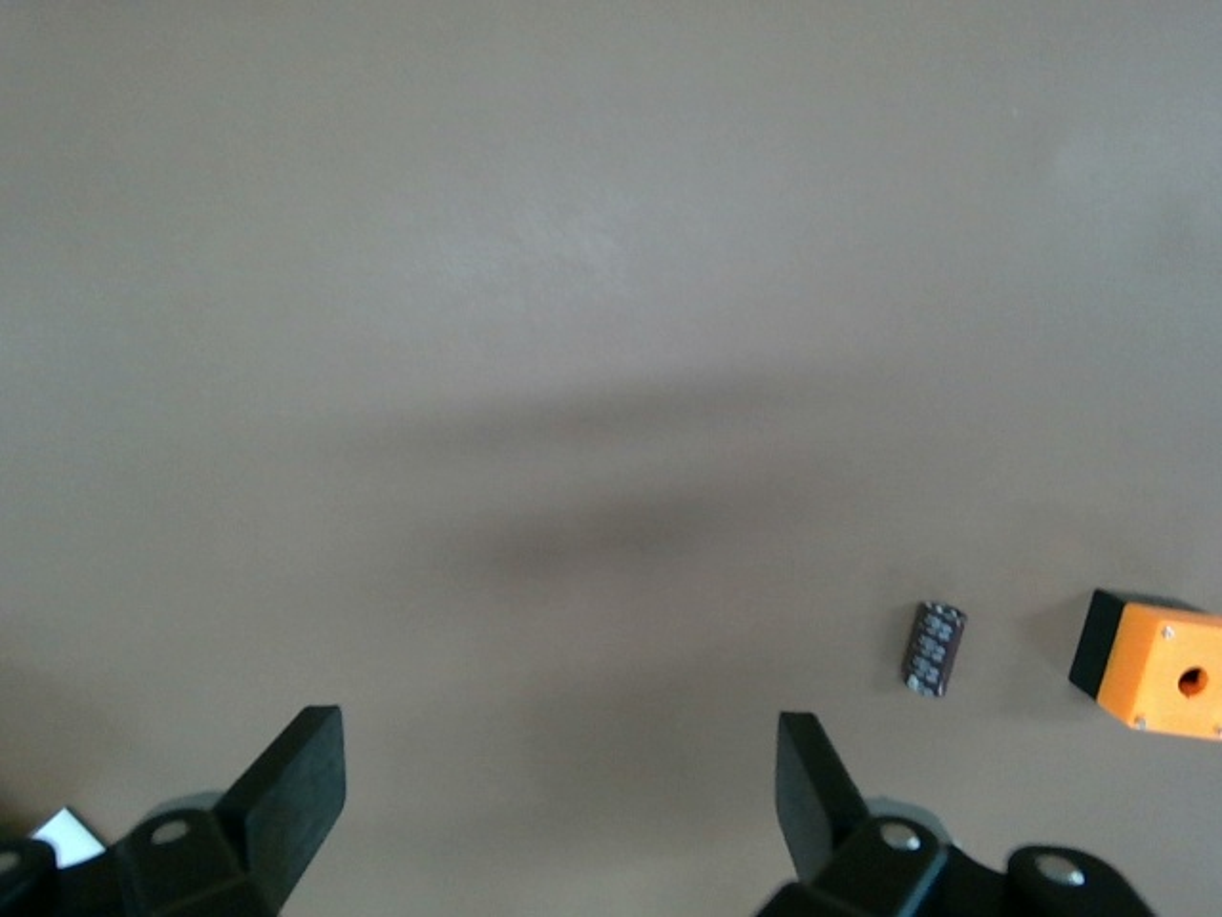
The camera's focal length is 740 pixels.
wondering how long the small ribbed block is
Approximately 6.8 cm.
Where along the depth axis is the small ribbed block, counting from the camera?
Close to 52.3 cm.
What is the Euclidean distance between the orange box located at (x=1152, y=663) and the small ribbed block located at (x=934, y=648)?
That's roughly 13.6 cm.
